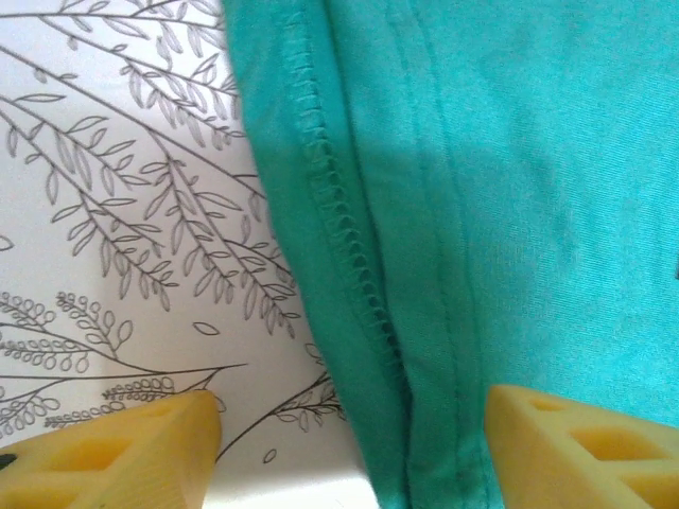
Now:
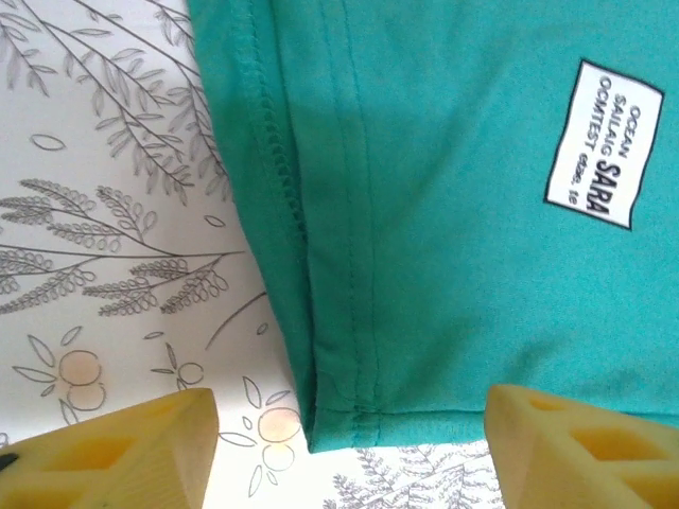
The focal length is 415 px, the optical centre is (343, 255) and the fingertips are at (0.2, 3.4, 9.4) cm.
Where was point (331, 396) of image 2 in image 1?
out of view
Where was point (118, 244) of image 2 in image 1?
[86, 363]
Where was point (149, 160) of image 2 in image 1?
[120, 257]
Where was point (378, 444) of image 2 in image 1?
out of view
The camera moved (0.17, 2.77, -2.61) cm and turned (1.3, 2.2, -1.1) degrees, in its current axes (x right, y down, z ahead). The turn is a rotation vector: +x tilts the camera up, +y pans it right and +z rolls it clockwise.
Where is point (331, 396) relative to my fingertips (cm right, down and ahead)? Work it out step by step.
Same point in image 1: out of view, so can't triangulate
Depth by eye ≈ 11.9 cm
Right of the camera = (x - centre x) · depth / focal length = (331 - 343) · 11.9 / 415 = -0.3 cm
Down from the camera = (y - centre y) · depth / focal length = (396 - 255) · 11.9 / 415 = 4.0 cm
Offset = (right, down, depth) - fingertips = (-0.3, 4.0, 11.9) - (0.2, 3.4, 9.4) = (-0.5, 0.6, 2.5) cm
Is that point where the fingertips would close? no
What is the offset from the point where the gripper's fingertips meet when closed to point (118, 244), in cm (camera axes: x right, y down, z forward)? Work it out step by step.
Same point in image 1: (86, 363)
Lens distortion: small
With the camera's turn undone = (86, 363) rotated by (-1.3, -2.2, 1.1) degrees = (60, 371)
Disparity in y = 371 - 244 = 127 px
Pixels from centre = 371 - 255 = 116 px
Depth = (focal length · move down - pixels from centre · move ahead) / disparity = (415 · 2.77 - 116 · (-2.61)) / 127 = (1149.55 - (-302.76)) / 127 = 1452.31 / 127 = 11.4 cm
Right of the camera = (x - centre x) · depth / focal length = (118 - 343) · 11.4 / 415 = -6.2 cm
Down from the camera = (y - centre y) · depth / focal length = (244 - 255) · 11.4 / 415 = -0.3 cm
Offset = (right, down, depth) - fingertips = (-6.2, -0.3, 11.4) - (0.2, 3.4, 9.4) = (-6.4, -3.7, 2.0) cm
Is that point where the fingertips would close? no
